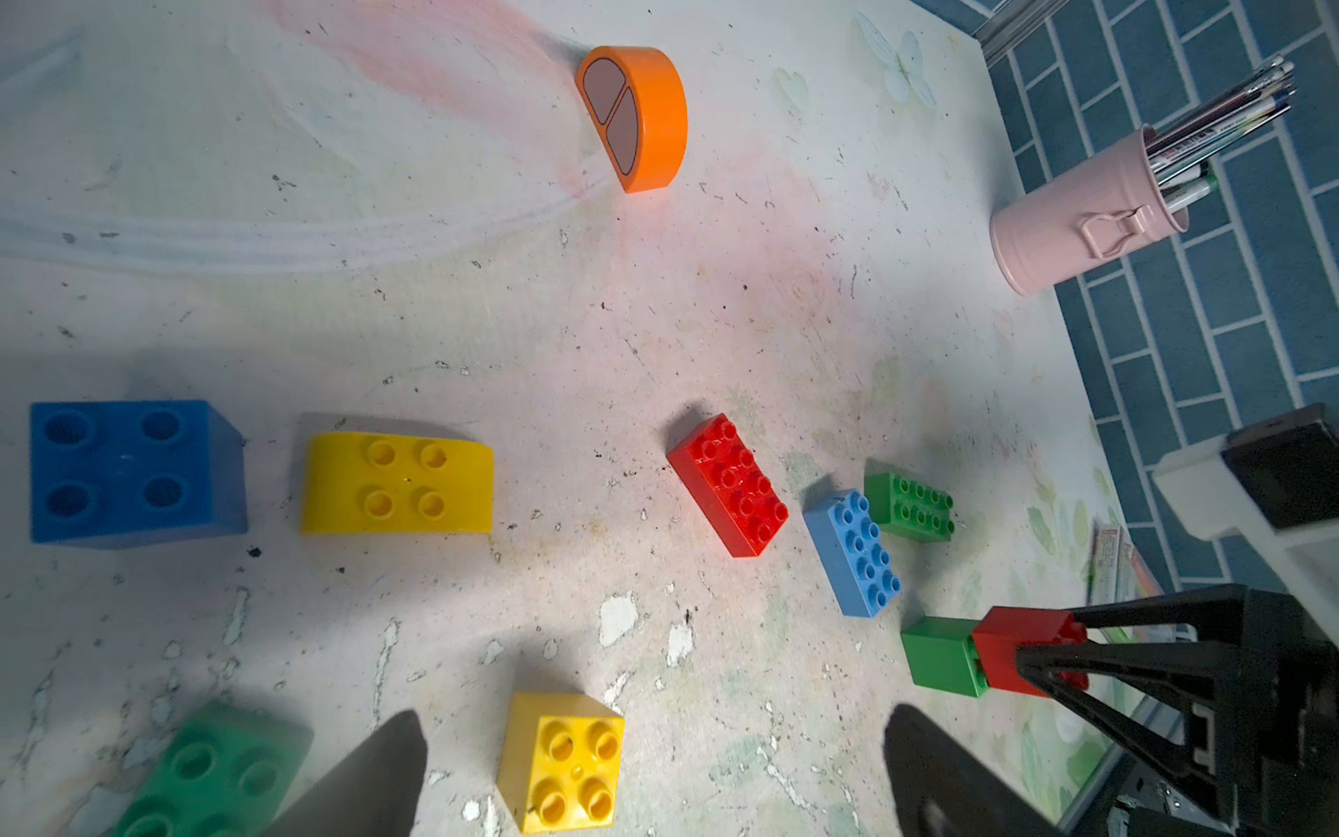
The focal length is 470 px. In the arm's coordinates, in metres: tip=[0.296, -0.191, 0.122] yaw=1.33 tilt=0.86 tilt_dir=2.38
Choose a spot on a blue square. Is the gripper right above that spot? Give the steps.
Blue square: at (129, 470)
Spot straight below the gripper: (514, 646)
Gap right in the picture ≈ -0.109 m
Gap up in the picture ≈ 0.050 m
Picture right, in the arm's axes = (cos(yaw), sin(yaw)) = (cos(1.33), sin(1.33)) = (0.238, 0.971)
Picture up, in the arm's axes = (-sin(yaw), cos(yaw)) = (-0.971, 0.238)
Move = gap right × picture right + gap up × picture up = -0.109 × (0.238, 0.971) + 0.050 × (-0.971, 0.238) = (-0.074, -0.094) m
Goal = tip + move = (0.296, -0.191) + (-0.074, -0.094) = (0.222, -0.285) m
Length of the move = √((-0.074)² + (-0.094)²) = 0.120 m
Lined up (within 0.02 m)? 0.120 ≥ 0.02, so no
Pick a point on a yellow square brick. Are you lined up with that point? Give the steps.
Yellow square brick: at (561, 762)
Spot straight below the gripper: (514, 646)
Gap right in the picture ≈ 0.007 m
Gap up in the picture ≈ -0.028 m
Picture right, in the arm's axes = (cos(yaw), sin(yaw)) = (cos(1.33), sin(1.33)) = (0.238, 0.971)
Picture up, in the arm's axes = (-sin(yaw), cos(yaw)) = (-0.971, 0.238)
Move = gap right × picture right + gap up × picture up = 0.007 × (0.238, 0.971) + (-0.028) × (-0.971, 0.238) = (0.029, 0.000) m
Goal = tip + move = (0.296, -0.191) + (0.029, 0.000) = (0.325, -0.191) m
Length of the move = √(0.029² + 0.000²) = 0.029 m
Lined up (within 0.02 m)? 0.029 ≥ 0.02, so no
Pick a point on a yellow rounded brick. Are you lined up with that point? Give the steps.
Yellow rounded brick: at (399, 483)
Spot straight below the gripper: (514, 646)
Gap right in the picture ≈ -0.049 m
Gap up in the picture ≈ 0.055 m
Picture right, in the arm's axes = (cos(yaw), sin(yaw)) = (cos(1.33), sin(1.33)) = (0.238, 0.971)
Picture up, in the arm's axes = (-sin(yaw), cos(yaw)) = (-0.971, 0.238)
Move = gap right × picture right + gap up × picture up = -0.049 × (0.238, 0.971) + 0.055 × (-0.971, 0.238) = (-0.065, -0.034) m
Goal = tip + move = (0.296, -0.191) + (-0.065, -0.034) = (0.231, -0.225) m
Length of the move = √((-0.065)² + (-0.034)²) = 0.073 m
Lined up (within 0.02 m)? 0.073 ≥ 0.02, so no
